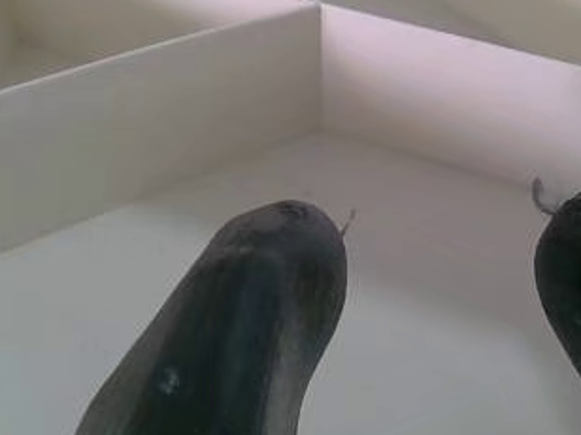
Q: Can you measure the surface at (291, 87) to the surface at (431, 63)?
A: 3.7 cm
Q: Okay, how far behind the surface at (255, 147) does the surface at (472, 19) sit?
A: 3.7 cm
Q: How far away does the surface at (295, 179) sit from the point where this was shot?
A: 19.9 cm
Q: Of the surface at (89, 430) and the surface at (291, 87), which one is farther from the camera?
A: The surface at (291, 87)
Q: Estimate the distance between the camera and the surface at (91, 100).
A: 17.6 cm
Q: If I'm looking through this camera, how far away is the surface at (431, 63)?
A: 18.8 cm
